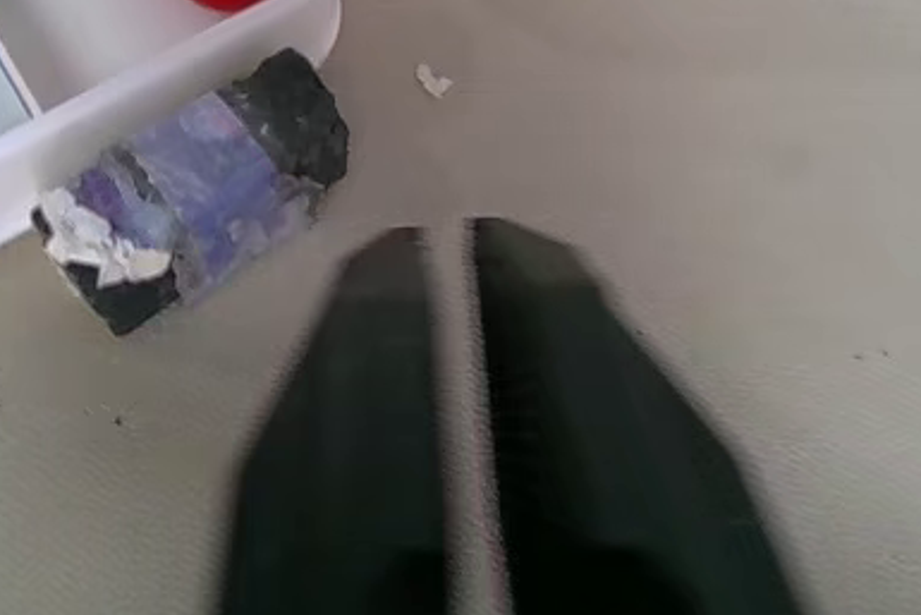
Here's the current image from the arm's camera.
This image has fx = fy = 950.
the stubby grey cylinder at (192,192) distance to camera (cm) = 10.7
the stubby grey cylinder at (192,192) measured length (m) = 0.037
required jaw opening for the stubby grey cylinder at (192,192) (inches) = 0.8
